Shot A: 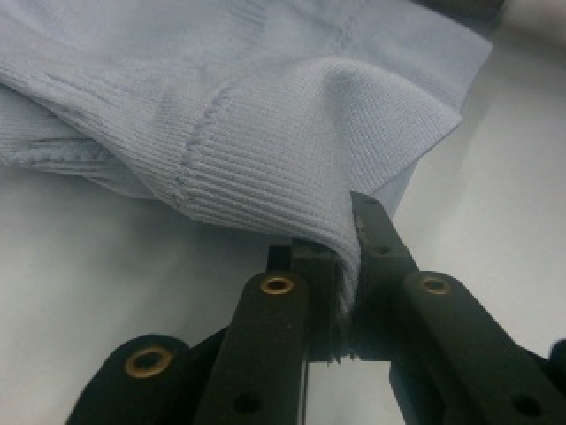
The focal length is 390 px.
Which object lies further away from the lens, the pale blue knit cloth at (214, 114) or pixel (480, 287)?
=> pixel (480, 287)
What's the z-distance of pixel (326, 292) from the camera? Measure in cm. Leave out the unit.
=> 8.1
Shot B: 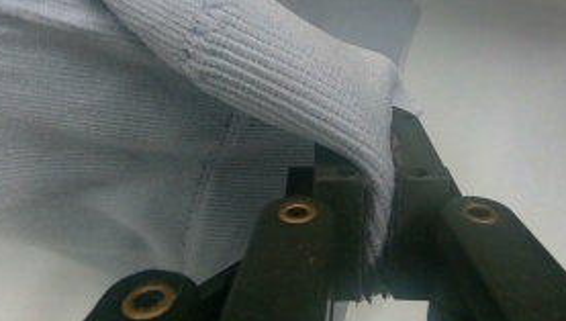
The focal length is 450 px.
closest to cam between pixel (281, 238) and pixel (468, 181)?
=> pixel (281, 238)
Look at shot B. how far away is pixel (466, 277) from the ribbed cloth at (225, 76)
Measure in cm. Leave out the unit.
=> 5.5
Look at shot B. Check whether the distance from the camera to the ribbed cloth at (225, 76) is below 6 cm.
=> no
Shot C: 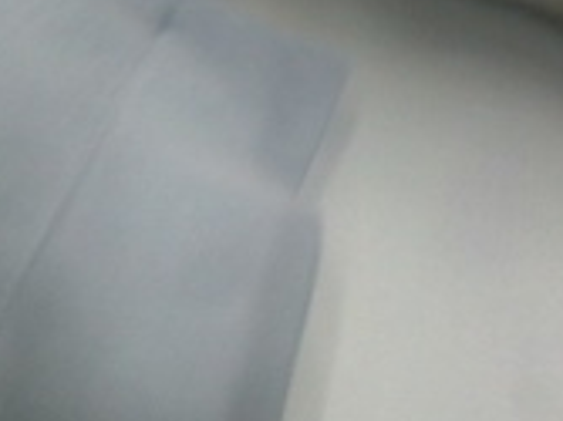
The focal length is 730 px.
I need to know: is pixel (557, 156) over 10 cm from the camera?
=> yes
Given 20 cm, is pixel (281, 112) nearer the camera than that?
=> no
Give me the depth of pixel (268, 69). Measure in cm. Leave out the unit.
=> 24.8
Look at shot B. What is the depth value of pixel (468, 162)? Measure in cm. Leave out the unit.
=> 19.9
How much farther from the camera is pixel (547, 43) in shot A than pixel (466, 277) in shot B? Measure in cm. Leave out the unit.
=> 15.9
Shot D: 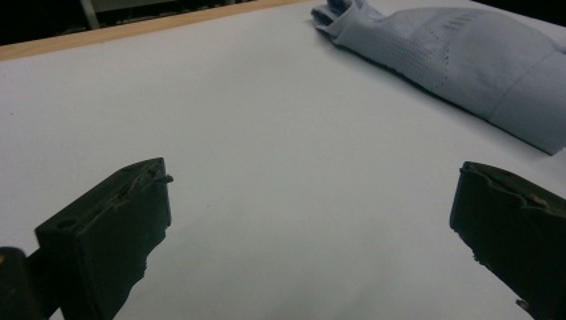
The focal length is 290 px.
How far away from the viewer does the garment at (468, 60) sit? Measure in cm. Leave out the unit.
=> 26.7
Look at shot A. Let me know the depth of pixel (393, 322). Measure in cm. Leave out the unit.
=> 7.9
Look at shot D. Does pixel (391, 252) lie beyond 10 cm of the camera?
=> yes
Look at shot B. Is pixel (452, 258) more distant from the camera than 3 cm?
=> yes
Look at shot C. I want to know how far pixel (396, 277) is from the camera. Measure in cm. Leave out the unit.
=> 22.1
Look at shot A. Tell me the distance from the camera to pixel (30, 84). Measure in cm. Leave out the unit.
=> 10.4
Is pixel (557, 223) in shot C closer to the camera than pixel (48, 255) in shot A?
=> no
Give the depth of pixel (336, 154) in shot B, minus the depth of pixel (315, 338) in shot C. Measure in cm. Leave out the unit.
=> -11.3
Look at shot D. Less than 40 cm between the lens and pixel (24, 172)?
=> yes
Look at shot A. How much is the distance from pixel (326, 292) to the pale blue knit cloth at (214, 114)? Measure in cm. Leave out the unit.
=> 4.9
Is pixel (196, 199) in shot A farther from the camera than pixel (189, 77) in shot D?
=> no
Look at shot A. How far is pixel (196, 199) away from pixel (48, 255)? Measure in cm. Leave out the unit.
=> 8.8
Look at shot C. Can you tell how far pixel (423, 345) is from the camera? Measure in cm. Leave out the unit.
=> 21.2
